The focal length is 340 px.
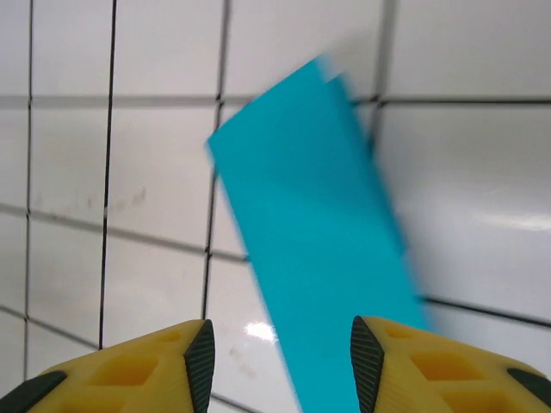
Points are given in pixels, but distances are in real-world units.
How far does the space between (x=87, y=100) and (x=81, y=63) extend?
0.099 feet

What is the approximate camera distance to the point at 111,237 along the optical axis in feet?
0.872

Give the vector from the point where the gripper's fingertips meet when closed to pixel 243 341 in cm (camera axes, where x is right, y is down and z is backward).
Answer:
(-2.3, 5.1, -12.9)

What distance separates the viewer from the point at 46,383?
2.39 inches

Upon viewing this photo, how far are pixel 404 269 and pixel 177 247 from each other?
15.1 centimetres

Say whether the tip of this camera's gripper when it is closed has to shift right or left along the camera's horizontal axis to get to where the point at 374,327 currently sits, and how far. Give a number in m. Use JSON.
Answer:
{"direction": "right", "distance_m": 0.021}

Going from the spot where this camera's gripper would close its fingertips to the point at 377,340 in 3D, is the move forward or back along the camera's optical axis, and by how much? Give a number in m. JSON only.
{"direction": "back", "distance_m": 0.020}

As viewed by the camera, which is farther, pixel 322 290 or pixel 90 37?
pixel 90 37

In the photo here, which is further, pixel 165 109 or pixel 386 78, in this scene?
pixel 165 109

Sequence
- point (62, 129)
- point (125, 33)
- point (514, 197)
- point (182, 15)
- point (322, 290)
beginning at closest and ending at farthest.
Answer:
point (514, 197) < point (322, 290) < point (182, 15) < point (125, 33) < point (62, 129)

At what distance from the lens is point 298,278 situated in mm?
191

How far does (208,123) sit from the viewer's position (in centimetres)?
22.2

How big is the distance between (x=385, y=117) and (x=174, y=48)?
0.493 feet

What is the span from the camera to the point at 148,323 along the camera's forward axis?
0.837ft

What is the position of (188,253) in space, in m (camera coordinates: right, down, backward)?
(-0.060, 0.030, -0.236)

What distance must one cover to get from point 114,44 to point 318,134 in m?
0.188

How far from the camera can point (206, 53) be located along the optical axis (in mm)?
220

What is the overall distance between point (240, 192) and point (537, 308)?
15.9cm

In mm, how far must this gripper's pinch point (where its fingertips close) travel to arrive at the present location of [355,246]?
90

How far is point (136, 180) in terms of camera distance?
9.90 inches

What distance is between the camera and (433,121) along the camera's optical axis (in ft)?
0.552

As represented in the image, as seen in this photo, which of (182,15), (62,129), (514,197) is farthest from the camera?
(62,129)

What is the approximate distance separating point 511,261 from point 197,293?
0.185 meters

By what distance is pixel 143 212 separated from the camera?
0.250m

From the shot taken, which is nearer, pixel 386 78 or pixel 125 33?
pixel 386 78

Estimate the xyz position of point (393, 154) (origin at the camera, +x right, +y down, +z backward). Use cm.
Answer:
(6.2, -2.9, -17.7)

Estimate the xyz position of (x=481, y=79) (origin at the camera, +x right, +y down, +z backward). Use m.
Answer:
(0.097, -0.062, -0.159)
